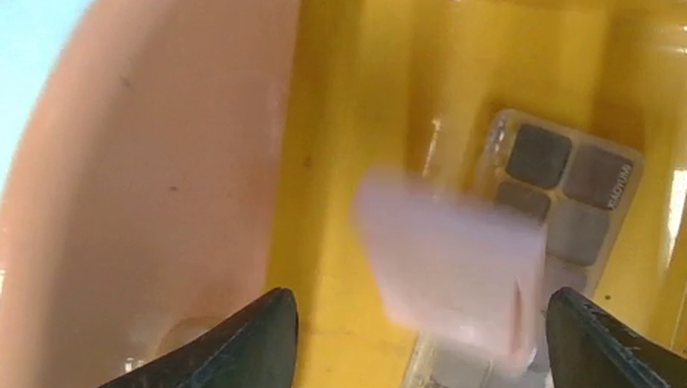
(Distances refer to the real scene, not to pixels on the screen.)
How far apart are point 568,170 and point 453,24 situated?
6.6cm

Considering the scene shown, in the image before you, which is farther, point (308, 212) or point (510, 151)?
point (308, 212)

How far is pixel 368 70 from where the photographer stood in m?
0.244

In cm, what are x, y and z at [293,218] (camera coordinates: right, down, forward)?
(-1.9, 1.0, 25.7)

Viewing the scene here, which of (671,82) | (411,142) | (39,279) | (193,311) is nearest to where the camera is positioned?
(39,279)

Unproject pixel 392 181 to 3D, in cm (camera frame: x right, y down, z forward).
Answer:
(1.9, -0.5, 24.4)

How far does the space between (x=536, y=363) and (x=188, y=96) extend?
15.6cm

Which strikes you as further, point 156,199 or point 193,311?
point 193,311

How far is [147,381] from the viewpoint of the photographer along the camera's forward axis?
9.5cm

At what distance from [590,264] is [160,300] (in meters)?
0.141

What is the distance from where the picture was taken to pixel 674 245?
0.207m

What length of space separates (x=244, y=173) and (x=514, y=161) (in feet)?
0.328

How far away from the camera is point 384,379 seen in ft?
0.838

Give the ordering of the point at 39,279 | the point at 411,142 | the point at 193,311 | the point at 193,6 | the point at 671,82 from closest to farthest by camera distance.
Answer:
the point at 39,279 < the point at 193,6 < the point at 193,311 < the point at 671,82 < the point at 411,142

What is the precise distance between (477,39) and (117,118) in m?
0.143

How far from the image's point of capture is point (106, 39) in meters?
0.119

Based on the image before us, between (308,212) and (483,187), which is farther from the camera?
(308,212)

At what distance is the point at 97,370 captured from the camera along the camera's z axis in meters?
0.129

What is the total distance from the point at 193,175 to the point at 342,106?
11.5 centimetres

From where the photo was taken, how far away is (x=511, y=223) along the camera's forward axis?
0.213m

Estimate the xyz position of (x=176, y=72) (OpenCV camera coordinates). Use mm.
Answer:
(-32, -24, 133)

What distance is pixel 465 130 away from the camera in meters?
0.232

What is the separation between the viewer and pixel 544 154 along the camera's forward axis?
0.702 feet
